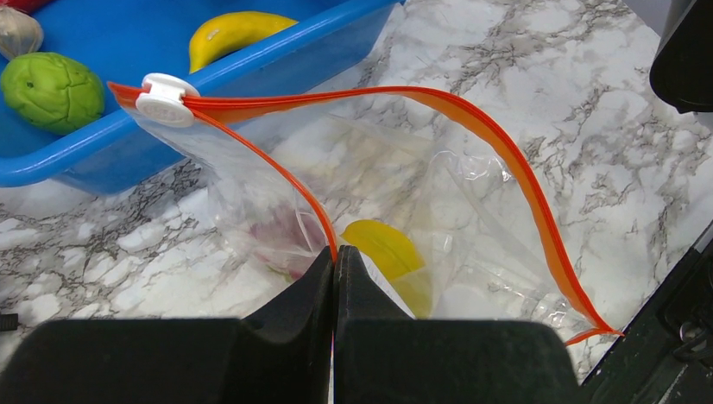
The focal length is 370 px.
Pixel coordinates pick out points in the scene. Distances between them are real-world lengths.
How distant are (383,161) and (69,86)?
287 millimetres

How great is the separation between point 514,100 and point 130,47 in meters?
0.442

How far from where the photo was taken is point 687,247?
43.4 centimetres

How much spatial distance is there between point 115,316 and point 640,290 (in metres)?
0.523

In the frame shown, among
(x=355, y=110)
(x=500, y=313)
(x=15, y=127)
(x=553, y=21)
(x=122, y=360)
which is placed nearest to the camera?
(x=122, y=360)

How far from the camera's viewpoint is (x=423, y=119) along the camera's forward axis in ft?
1.414

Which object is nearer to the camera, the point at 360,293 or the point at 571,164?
the point at 360,293

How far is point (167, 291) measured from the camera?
1.063 feet

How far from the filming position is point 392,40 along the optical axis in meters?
0.462

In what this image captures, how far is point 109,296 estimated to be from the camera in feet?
1.032

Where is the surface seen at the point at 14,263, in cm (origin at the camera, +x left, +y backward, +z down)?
(28.8, -31.1, 5.2)

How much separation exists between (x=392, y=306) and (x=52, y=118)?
353 millimetres

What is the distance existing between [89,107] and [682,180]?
2.172 feet

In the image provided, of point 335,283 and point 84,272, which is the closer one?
point 335,283

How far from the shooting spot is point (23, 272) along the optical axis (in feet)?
1.016

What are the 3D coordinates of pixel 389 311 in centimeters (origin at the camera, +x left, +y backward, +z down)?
(-0.7, -8.3, 2.4)

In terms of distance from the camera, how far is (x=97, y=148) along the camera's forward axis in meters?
0.236

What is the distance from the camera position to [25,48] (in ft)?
1.140

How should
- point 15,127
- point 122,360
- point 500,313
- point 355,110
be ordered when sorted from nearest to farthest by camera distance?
point 122,360 < point 15,127 < point 500,313 < point 355,110

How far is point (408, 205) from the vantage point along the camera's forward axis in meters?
0.392

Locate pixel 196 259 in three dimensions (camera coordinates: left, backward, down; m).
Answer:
(0.145, -0.337, 0.052)

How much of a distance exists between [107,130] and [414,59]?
1.127 feet

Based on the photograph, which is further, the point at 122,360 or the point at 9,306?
the point at 9,306
